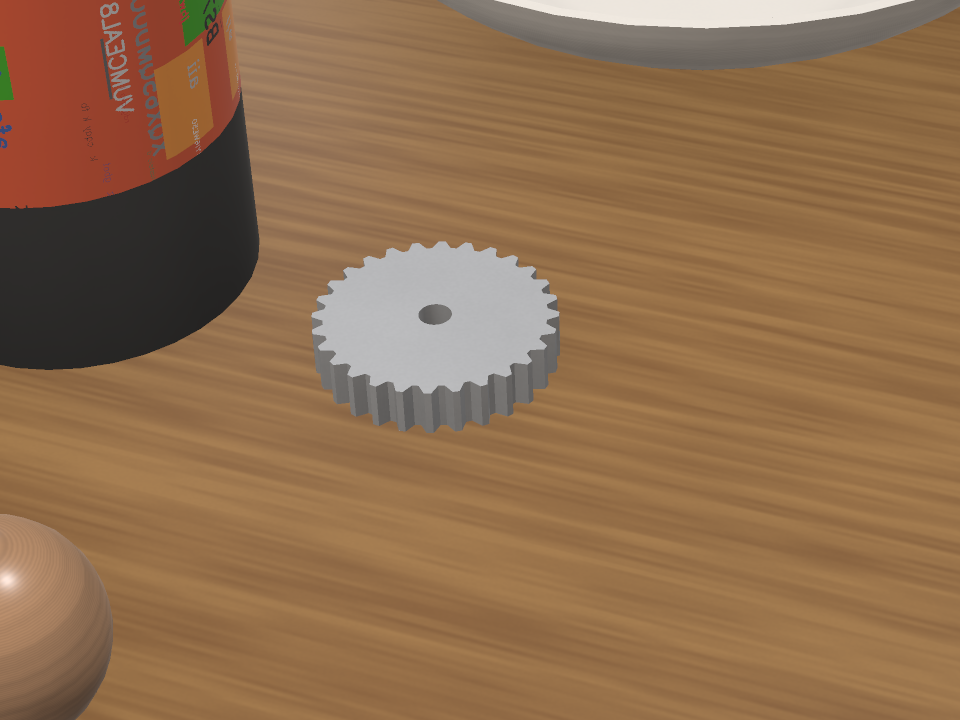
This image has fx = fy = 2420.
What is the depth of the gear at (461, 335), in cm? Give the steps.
True size ≈ 4.9 cm
Endpoints: (313, 343), (559, 330)
Apparent size = √((559 − 313)² + (343 − 330)²) = 246 px
Depth = focal length × true size / apparent size = 2420 × 4.9 / 246 = 48.2 cm
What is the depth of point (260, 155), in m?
0.547
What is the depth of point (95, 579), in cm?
40.1
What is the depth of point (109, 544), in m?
0.449
